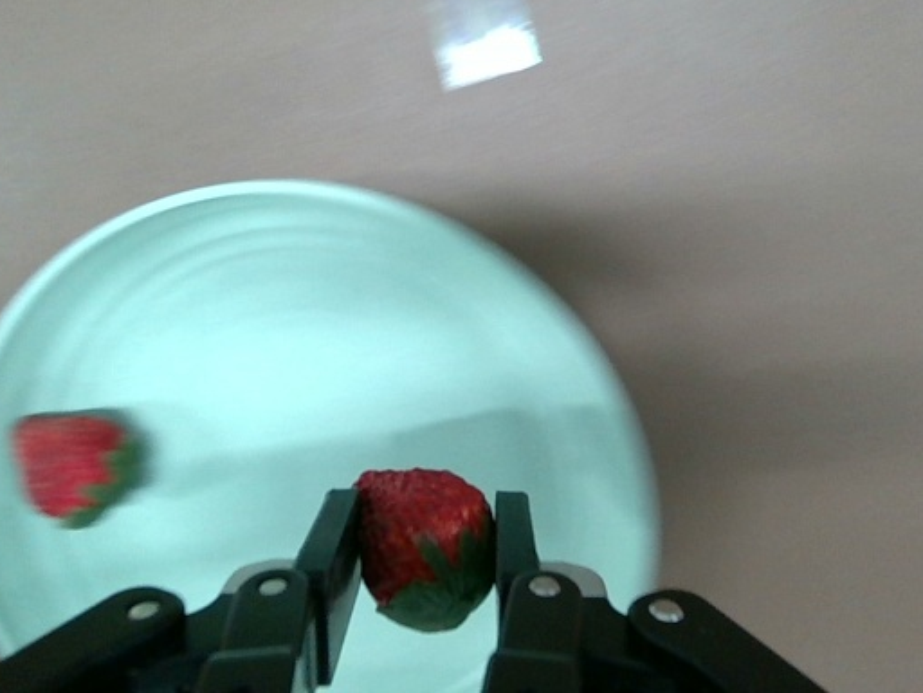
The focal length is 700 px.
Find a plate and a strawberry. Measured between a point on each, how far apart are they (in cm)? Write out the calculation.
Plate: at (301, 314), depth ≈ 20.7 cm
Strawberry: at (420, 545), depth ≈ 14.2 cm
Offset across the image ≈ 5.8 cm
Depth offset = 20.7 − 14.2 = 6.5 cm
Total distance = √(offset across the image² + depth offset²) = √(5.8² + 6.5²) = 8.7 cm
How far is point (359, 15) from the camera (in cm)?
19.6
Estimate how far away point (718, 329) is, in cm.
20.4
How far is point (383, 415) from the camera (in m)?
0.211
